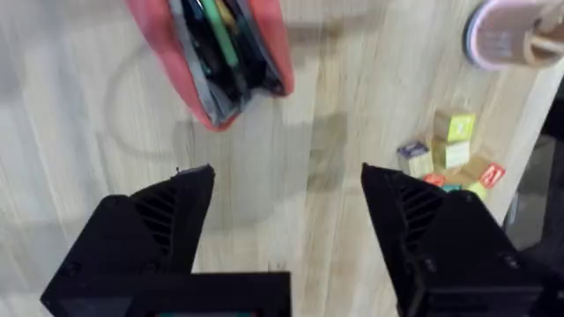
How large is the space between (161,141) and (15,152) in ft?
0.457

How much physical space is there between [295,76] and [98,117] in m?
0.203

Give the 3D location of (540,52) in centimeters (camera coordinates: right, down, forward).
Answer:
(24.1, -9.6, 30.5)

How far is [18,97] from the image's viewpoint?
30.0 cm

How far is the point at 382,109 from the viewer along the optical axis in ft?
1.225

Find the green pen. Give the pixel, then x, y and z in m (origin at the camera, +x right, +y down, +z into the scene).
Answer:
(216, 25), at (-0.057, -0.105, 0.262)

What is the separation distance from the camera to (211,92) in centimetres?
27.6

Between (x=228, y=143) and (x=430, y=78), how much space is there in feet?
0.788

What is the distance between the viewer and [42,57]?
29.0cm

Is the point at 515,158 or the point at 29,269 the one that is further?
the point at 515,158

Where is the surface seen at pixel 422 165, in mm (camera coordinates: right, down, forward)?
(161, 13, 380)

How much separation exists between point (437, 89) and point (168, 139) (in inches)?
12.15

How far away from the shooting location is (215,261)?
16.71 inches

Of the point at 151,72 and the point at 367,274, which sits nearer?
the point at 151,72

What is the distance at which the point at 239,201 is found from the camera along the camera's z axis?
0.391m

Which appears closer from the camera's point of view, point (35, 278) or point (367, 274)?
point (35, 278)

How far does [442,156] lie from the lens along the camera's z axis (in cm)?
38.5

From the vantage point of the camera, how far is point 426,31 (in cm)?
34.4

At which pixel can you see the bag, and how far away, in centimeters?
(268, 35), 24.2 centimeters
